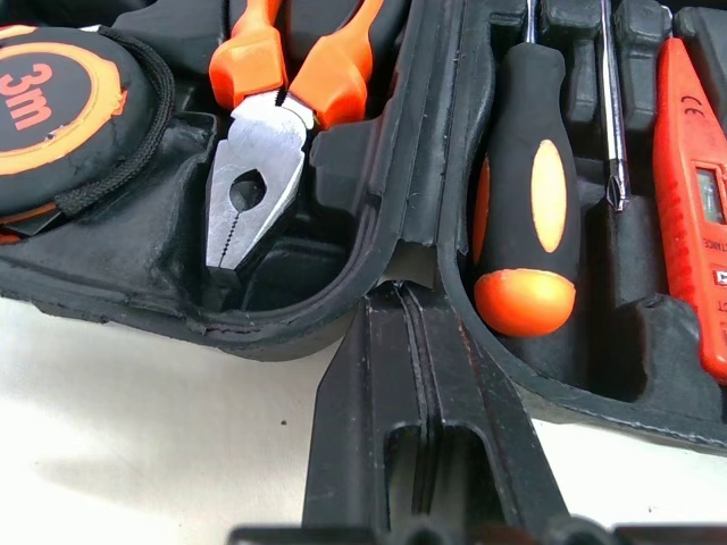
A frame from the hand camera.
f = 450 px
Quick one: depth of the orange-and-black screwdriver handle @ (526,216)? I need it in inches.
Depth: 4.1 in.
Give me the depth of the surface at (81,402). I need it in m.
Approximately 0.123 m.
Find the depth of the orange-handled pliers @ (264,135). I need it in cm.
The depth is 10.9 cm.
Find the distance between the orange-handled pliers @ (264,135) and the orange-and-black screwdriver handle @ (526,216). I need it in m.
roughly 0.066 m
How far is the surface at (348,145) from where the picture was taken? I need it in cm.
Estimated at 10.9 cm.
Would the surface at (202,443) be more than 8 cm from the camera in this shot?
yes
